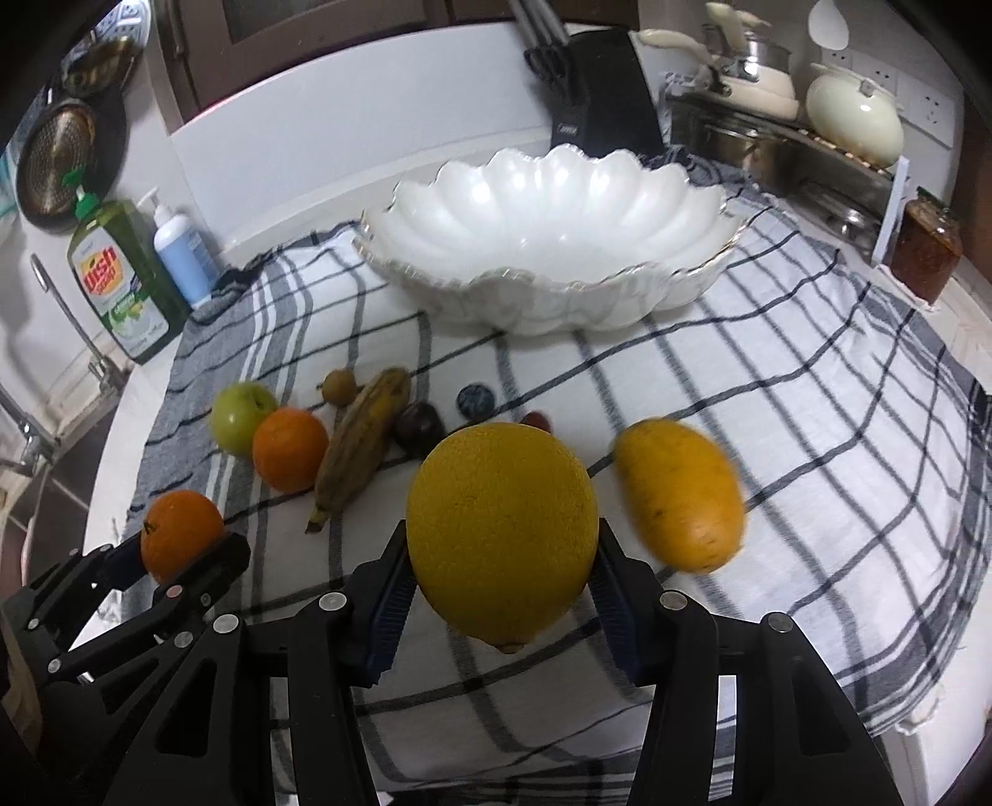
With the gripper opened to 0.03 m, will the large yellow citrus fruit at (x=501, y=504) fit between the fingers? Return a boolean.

False

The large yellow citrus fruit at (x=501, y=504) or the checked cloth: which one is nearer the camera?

the large yellow citrus fruit

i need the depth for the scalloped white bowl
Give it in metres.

Depth: 0.308 m.

